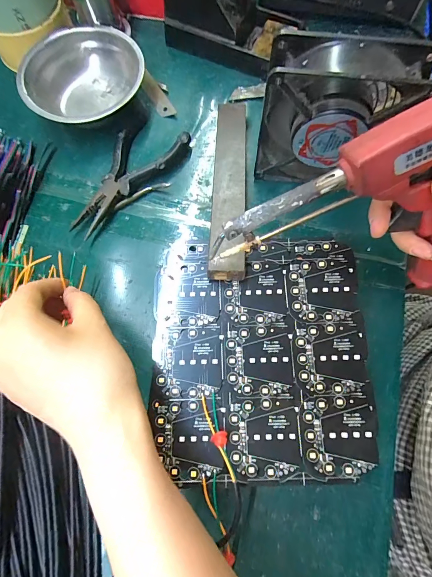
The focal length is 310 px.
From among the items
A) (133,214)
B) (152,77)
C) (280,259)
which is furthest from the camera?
(152,77)

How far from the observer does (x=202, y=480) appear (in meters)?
0.216

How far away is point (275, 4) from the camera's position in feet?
1.198

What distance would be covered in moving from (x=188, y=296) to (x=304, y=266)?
101 mm

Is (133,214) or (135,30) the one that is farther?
(135,30)

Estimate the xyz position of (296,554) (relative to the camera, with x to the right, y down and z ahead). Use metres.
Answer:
(0.062, 0.203, 0.235)

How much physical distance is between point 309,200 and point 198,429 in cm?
17.7

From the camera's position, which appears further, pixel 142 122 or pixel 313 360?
pixel 142 122

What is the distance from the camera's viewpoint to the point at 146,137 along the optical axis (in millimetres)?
340

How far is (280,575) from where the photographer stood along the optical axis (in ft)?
0.756

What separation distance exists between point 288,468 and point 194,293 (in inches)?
5.73

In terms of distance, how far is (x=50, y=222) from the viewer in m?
0.313

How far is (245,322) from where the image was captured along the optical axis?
0.246m

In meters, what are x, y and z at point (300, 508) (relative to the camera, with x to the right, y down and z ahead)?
(0.066, 0.173, 0.242)

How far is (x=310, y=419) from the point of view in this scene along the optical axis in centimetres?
22.5

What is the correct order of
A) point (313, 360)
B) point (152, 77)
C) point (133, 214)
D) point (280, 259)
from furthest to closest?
point (152, 77) → point (133, 214) → point (280, 259) → point (313, 360)

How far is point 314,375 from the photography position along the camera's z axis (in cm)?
23.3

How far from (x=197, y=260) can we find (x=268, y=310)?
0.073 metres

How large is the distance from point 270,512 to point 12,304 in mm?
242

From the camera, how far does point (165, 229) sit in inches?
12.17

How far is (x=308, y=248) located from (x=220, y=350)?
115 mm

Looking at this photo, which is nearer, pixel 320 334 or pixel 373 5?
pixel 320 334

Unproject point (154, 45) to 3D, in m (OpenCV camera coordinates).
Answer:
(-0.075, -0.297, 0.375)
